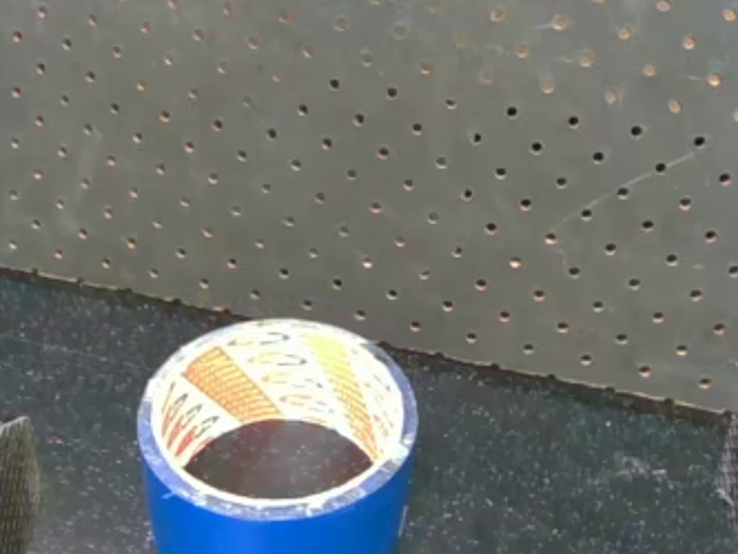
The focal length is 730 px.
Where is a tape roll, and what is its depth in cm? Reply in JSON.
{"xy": [289, 373], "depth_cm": 28.0}
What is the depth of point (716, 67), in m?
0.294
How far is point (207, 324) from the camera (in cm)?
34.8
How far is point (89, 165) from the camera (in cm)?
35.0
